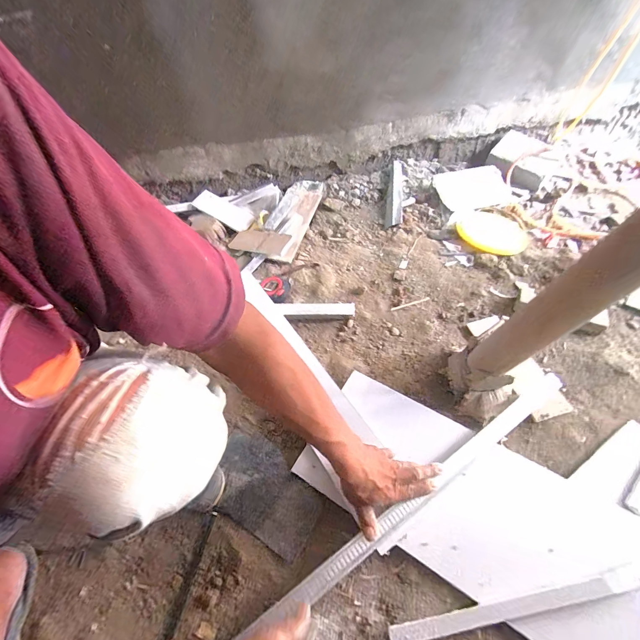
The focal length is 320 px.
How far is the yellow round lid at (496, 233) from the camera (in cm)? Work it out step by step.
Endpoints: (454, 224), (529, 242)
Real size ~ 22.4 cm
Size in pixels = sqrt((529 - 454)**2 + (242 - 224)**2) = 77 px
Depth = focal length * real size / size in pixels = 320 * 22.4 / 77 = 93.1 cm
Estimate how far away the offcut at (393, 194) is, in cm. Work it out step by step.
Endpoints: (395, 160), (392, 227)
Real size ~ 22.0 cm
Size in pixels = sqrt((395 - 392)**2 + (227 - 160)**2) = 67 px
Depth = focal length * real size / size in pixels = 320 * 22.0 / 67 = 105.1 cm
